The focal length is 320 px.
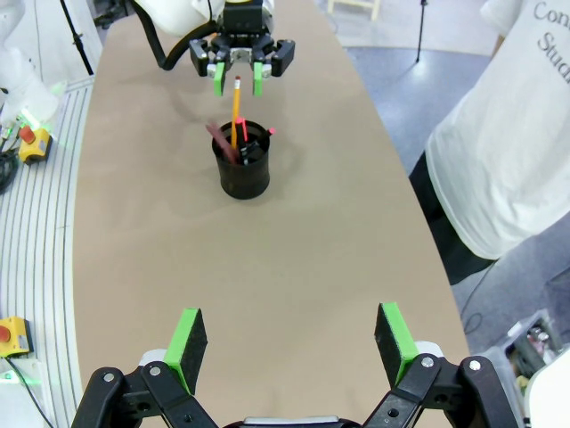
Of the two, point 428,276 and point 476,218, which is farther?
point 476,218

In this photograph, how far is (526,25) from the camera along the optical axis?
1.125 feet

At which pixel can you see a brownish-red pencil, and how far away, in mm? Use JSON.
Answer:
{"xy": [220, 142], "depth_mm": 432}

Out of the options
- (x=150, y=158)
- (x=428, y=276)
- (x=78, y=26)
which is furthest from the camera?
(x=78, y=26)

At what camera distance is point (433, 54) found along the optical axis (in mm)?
2185

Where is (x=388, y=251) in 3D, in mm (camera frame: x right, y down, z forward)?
(165, 48, 494)

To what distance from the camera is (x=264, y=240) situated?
0.49m

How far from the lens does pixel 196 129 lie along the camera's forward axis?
572 millimetres

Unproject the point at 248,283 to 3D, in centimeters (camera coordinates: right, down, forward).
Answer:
(-5.3, 8.9, 46.4)

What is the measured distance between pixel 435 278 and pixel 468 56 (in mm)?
2704

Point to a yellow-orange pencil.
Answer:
[236, 109]

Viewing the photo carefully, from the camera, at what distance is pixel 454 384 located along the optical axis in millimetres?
82

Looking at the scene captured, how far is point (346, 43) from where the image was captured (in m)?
2.12

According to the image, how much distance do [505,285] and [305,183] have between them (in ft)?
5.00

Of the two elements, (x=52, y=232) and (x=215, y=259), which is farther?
(x=52, y=232)

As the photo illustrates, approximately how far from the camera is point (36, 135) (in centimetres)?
65.5

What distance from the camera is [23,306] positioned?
0.54m

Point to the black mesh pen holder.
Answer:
[242,164]

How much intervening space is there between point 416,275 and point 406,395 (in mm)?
438

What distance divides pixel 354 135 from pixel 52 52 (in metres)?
1.84
